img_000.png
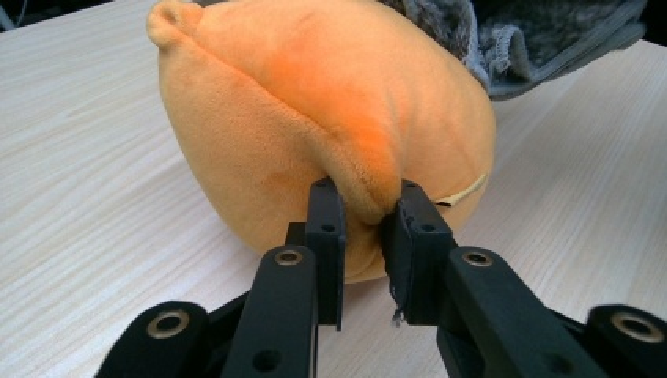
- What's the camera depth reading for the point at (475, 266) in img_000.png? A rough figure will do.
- about 7 centimeters
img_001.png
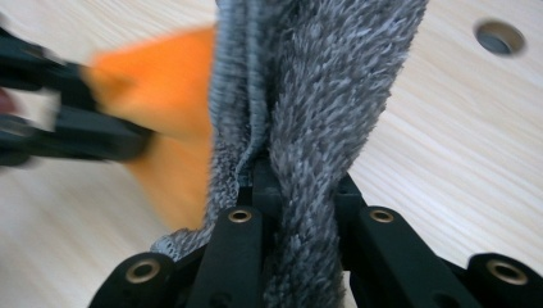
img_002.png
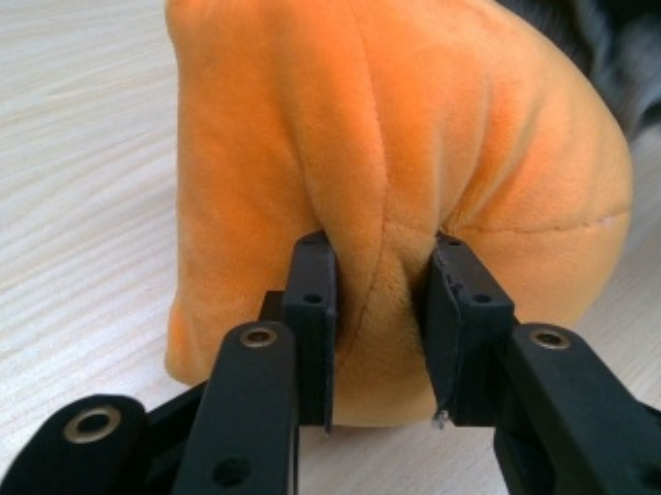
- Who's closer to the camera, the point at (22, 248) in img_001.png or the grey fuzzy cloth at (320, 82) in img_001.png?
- the grey fuzzy cloth at (320, 82) in img_001.png
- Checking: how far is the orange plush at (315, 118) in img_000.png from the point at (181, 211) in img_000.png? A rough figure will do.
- about 12 centimeters
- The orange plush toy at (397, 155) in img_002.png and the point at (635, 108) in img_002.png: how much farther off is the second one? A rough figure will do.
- about 6 centimeters
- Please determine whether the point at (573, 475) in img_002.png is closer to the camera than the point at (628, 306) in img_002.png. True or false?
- true
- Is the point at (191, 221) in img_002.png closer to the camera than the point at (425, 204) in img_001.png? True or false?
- true
